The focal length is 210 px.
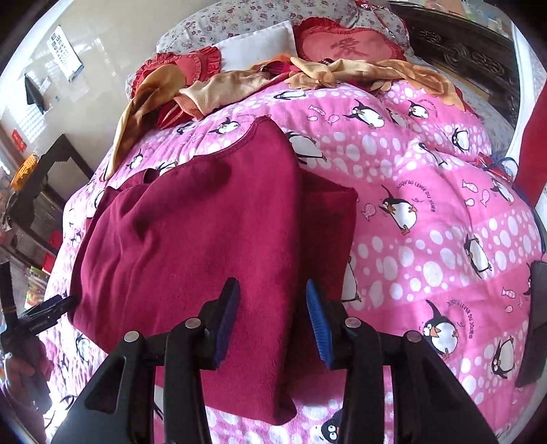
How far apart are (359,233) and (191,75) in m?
0.73

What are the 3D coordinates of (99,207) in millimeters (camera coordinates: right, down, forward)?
(-296, -38, 265)

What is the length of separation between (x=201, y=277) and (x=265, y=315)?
0.07 meters

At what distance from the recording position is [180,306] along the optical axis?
0.16 metres

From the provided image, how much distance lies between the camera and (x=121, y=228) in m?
0.22

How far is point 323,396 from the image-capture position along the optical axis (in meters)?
0.12

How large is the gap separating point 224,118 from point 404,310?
33.0cm

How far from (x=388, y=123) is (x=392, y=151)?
40 mm

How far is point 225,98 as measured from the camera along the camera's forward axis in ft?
1.02

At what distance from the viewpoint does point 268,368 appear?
0.11m

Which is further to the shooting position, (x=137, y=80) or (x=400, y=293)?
(x=137, y=80)

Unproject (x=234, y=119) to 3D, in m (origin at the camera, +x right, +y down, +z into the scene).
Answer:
(-0.057, -0.158, 0.269)

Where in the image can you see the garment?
(191,239)

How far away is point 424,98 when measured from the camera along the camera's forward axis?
27.6 centimetres

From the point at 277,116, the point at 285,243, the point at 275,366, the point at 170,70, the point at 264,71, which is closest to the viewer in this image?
the point at 275,366

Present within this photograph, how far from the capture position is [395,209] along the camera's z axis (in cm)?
20.3

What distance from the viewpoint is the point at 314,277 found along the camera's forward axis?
0.488 ft

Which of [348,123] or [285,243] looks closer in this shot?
[285,243]
